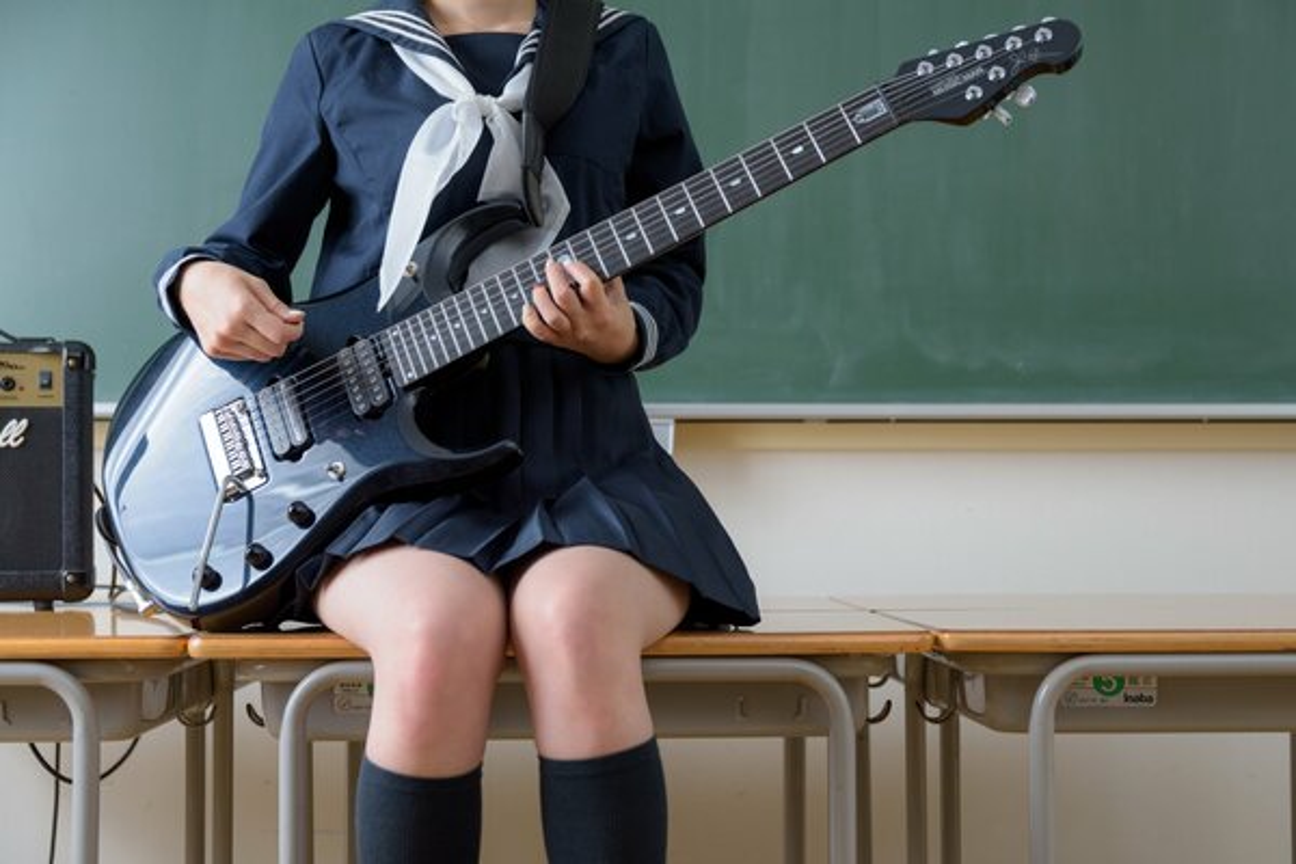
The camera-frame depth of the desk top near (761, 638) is 196 cm.
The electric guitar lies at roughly 196 cm from the camera.
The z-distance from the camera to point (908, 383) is 278 cm.
